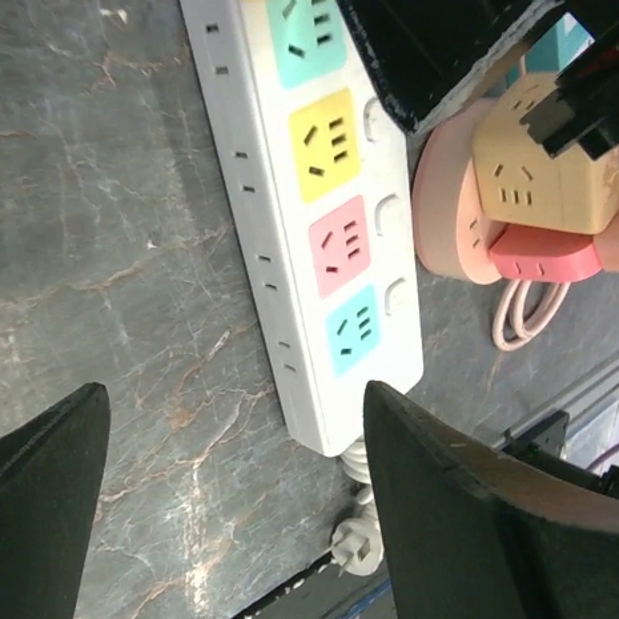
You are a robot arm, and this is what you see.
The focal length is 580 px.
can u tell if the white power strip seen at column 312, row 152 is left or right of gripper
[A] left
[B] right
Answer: [B] right
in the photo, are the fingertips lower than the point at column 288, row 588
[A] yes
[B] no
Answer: [B] no
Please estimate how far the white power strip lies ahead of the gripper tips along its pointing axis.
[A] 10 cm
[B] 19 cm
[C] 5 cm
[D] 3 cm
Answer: [A] 10 cm
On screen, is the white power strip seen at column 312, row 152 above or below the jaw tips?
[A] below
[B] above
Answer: [B] above
